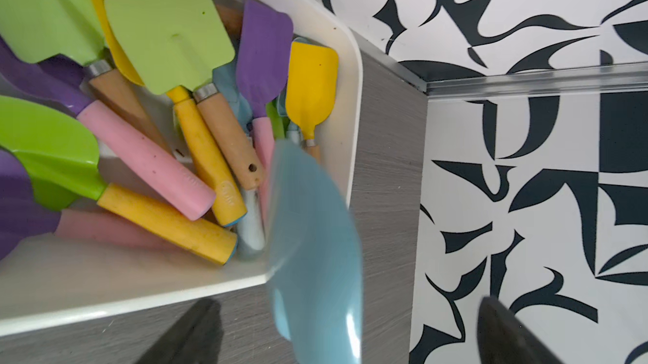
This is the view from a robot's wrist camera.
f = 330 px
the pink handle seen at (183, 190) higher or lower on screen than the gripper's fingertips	higher
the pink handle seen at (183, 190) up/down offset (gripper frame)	2.0 inches down
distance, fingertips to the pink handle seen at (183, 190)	6.9 inches
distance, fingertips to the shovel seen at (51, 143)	8.6 inches
